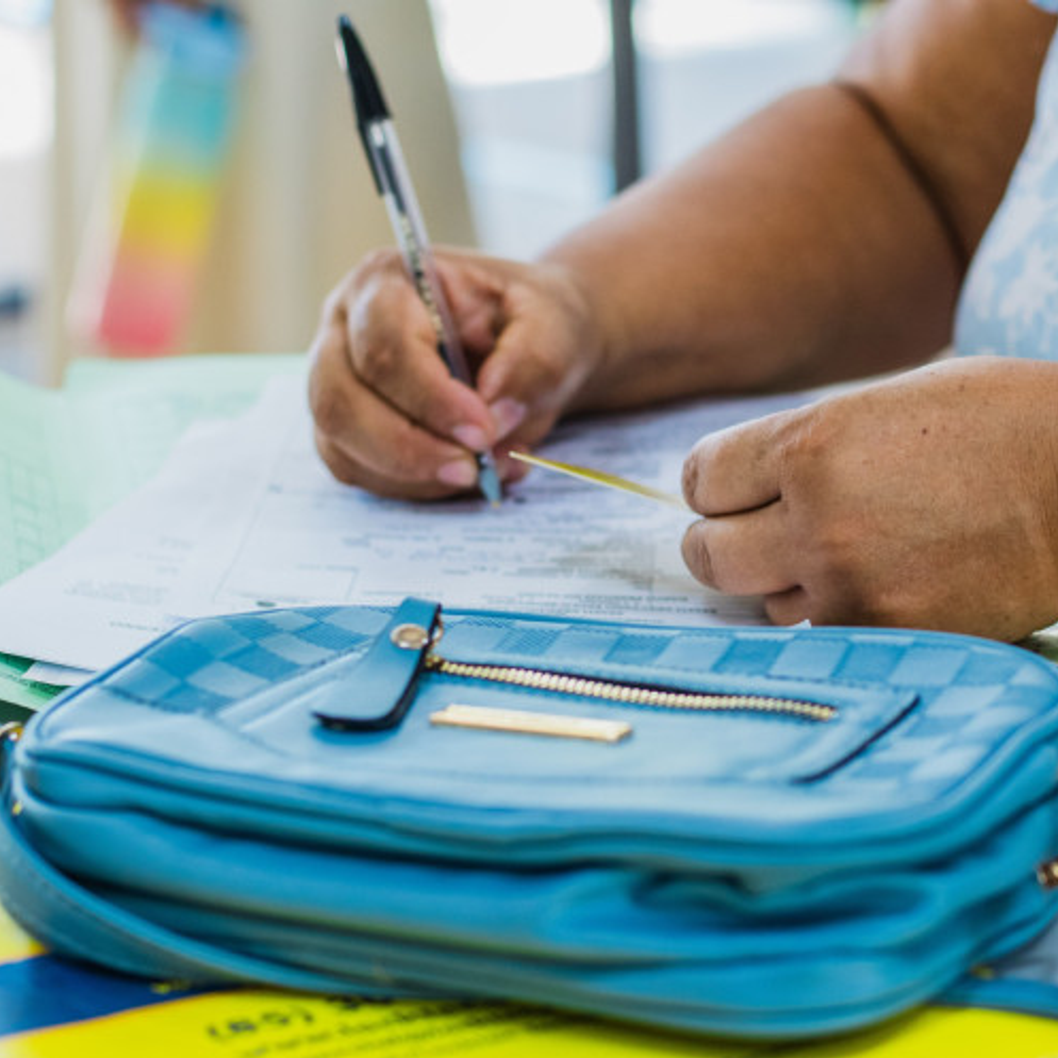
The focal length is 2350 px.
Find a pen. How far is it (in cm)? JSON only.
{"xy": [405, 211], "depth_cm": 67.4}
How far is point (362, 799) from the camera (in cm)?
40.3
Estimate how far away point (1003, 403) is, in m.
0.528
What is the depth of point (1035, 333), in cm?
71.0
